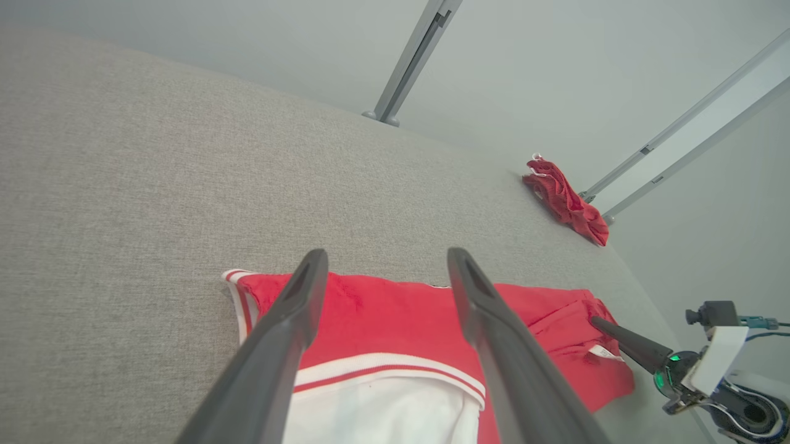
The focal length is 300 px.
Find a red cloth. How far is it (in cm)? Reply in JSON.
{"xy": [565, 201], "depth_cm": 49.8}
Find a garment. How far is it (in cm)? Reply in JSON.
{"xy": [395, 315], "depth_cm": 22.4}
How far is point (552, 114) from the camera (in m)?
0.891
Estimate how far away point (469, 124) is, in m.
0.855
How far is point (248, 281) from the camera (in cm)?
18.9
